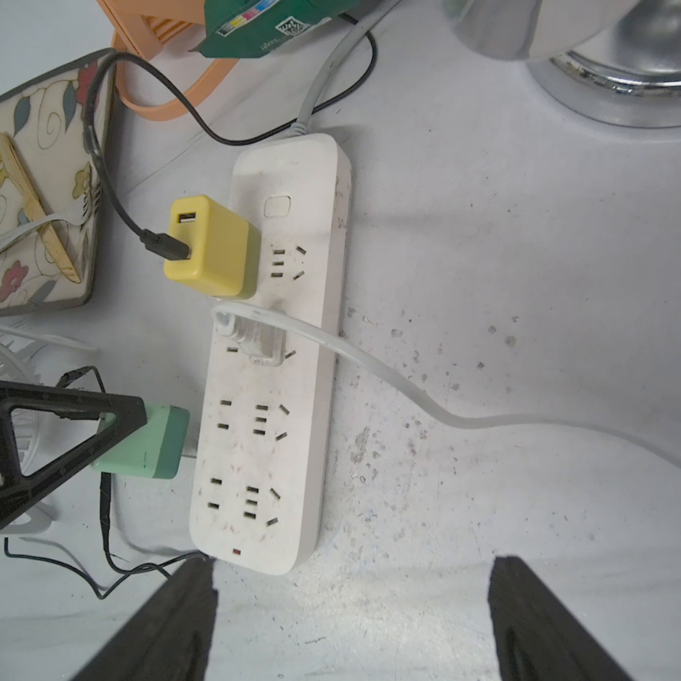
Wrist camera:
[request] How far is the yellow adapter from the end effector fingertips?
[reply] 16.5 centimetres
